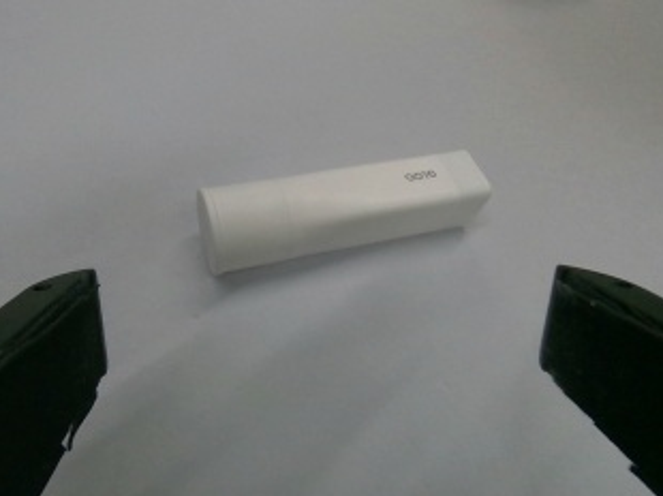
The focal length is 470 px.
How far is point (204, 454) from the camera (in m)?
0.115
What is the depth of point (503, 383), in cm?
13.3
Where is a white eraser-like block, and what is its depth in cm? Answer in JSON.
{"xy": [279, 219], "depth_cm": 13.0}
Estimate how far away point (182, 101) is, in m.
0.180
